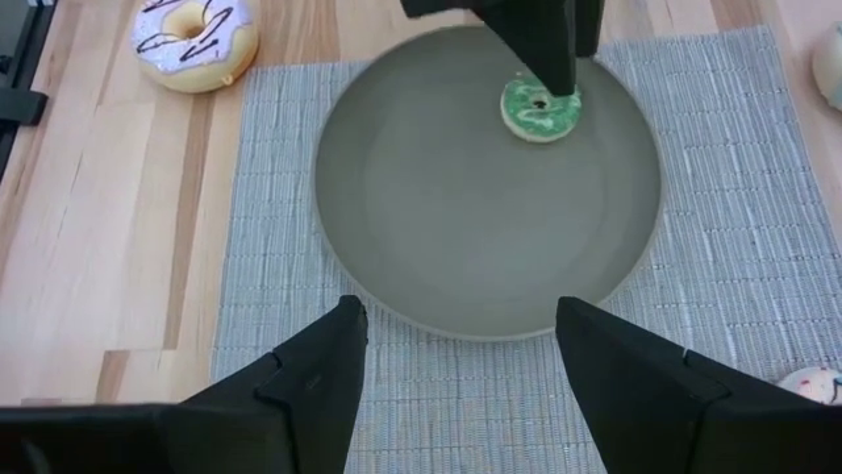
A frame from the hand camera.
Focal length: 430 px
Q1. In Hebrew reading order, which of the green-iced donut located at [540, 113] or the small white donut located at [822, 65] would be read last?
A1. The green-iced donut

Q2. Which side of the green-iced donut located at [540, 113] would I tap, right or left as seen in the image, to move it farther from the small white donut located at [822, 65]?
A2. Right

